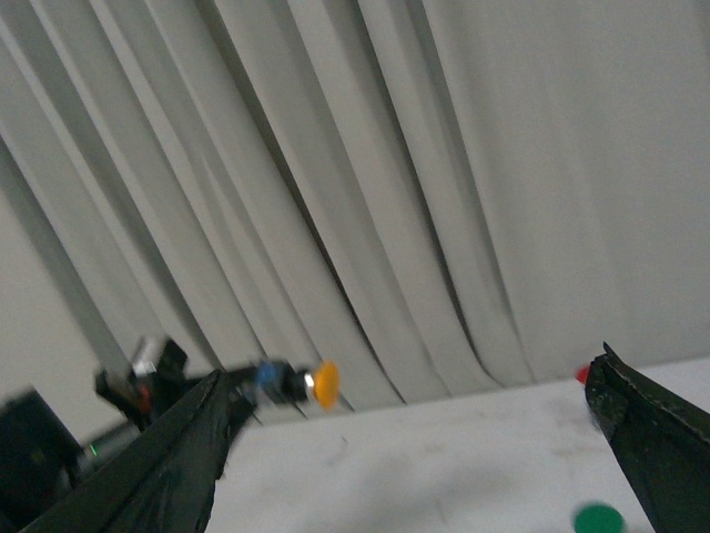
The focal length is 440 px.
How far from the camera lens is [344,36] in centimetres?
54.7

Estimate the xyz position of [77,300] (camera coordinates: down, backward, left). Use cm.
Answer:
(6.2, -94.6, 60.2)

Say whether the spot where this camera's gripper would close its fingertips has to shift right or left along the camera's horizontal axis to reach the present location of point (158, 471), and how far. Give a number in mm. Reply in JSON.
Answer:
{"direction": "left", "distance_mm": 40}

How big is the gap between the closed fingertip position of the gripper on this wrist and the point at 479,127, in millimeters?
495

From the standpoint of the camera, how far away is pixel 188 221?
772 mm

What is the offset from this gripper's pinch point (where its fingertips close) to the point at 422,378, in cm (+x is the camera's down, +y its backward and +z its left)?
(15.2, -62.7, -10.1)

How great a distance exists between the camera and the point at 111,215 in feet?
2.70

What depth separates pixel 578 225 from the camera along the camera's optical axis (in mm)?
537

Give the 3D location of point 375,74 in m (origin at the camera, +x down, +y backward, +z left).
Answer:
(-0.254, -0.568, -0.025)

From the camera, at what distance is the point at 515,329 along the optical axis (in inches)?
24.87

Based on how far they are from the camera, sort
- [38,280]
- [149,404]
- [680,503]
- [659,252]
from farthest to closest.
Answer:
1. [38,280]
2. [659,252]
3. [149,404]
4. [680,503]

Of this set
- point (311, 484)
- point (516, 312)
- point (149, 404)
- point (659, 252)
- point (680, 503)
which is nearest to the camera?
point (680, 503)

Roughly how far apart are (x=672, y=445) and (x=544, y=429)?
22.13 inches

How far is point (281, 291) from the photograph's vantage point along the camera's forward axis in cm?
75.9

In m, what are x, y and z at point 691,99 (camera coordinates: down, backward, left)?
(-0.177, -0.449, -0.344)

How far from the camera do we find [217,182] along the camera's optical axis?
27.86 inches

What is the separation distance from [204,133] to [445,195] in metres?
0.38

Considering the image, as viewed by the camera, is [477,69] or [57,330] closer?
[477,69]

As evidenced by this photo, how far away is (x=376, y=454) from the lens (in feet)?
2.21

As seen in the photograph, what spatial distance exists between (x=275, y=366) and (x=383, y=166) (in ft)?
1.15

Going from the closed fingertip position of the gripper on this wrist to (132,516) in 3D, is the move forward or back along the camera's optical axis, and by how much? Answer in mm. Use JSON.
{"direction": "back", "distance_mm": 36}

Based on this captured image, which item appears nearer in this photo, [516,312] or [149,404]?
[149,404]

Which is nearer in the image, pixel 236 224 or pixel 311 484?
pixel 311 484

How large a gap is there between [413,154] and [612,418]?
52.2cm

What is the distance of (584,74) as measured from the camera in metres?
0.47

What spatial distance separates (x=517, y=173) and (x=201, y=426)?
53.0 centimetres

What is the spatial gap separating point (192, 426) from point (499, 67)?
1.747 ft
